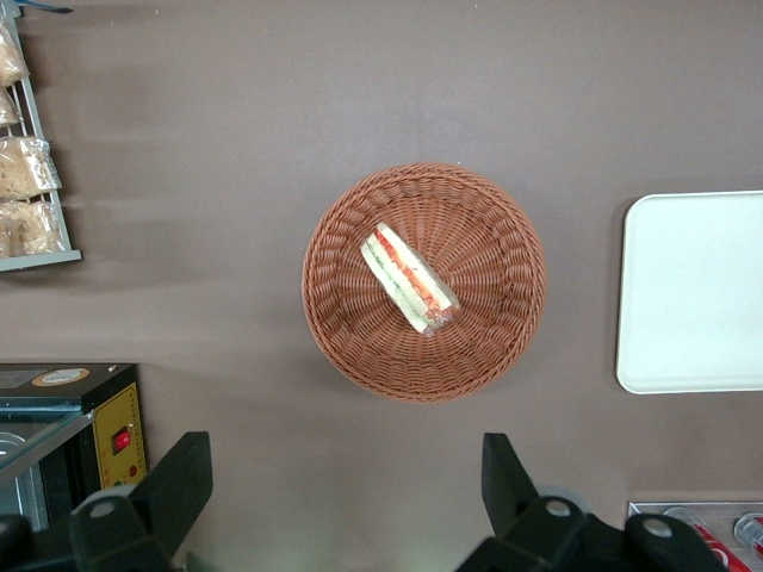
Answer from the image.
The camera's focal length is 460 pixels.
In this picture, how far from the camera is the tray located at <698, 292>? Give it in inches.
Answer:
About 23.7in
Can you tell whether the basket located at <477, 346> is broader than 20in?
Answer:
No
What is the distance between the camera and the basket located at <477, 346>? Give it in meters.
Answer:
About 0.607m
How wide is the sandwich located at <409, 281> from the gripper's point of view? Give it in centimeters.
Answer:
About 5.3cm
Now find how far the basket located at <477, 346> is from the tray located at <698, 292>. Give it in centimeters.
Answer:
About 29.8cm
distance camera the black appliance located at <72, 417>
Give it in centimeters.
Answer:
About 52.1cm
